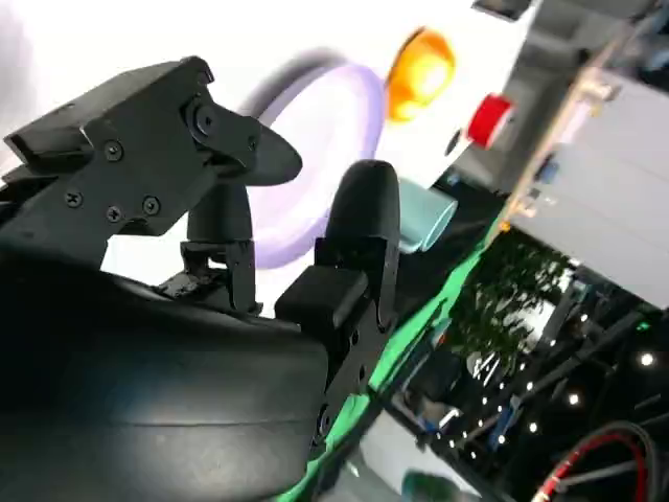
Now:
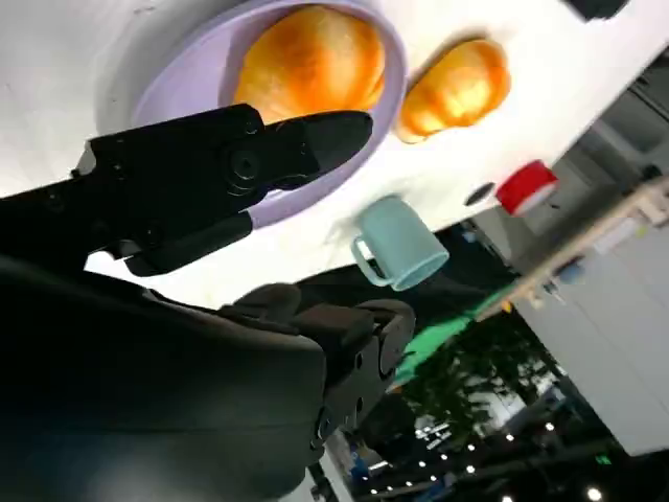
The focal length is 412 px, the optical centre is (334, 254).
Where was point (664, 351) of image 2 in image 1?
[657, 208]
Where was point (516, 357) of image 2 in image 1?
[530, 267]
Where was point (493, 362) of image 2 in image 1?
[512, 281]
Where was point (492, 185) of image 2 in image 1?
[461, 130]
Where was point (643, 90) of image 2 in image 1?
out of view
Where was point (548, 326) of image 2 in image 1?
[548, 228]
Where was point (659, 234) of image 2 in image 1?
[610, 108]
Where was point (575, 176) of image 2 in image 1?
[521, 88]
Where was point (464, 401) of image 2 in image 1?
[500, 326]
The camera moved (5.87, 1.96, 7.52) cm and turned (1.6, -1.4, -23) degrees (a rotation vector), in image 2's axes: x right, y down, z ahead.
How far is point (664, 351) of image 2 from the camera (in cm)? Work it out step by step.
Same point in image 1: (657, 208)
Lens distortion: small
Without the rotation = (657, 208) rotated by (-1.6, 1.4, 23) degrees = (664, 353)
Shift in y = 353 - 351 = 2 px, too small to triangulate
Depth by eye ≈ 194.9 cm
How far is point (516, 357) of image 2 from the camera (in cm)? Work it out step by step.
Same point in image 1: (530, 267)
Lens distortion: small
Without the rotation = (530, 267) rotated by (-1.6, 1.4, 23) degrees = (520, 357)
Shift in x = 520 - 516 = 4 px, too small to triangulate
Depth by eye ≈ 396.4 cm
